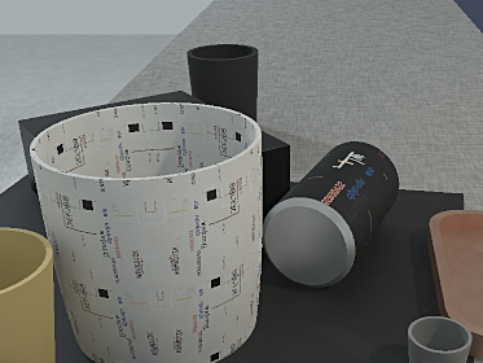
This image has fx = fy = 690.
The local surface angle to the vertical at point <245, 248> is 2°.
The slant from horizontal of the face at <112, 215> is 90°.
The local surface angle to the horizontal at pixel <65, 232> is 89°.
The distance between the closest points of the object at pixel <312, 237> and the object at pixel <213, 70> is 20.1 cm.
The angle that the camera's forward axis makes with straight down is 67°.
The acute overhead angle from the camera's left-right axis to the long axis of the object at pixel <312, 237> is 64°.
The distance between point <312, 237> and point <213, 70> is 31.9 cm.
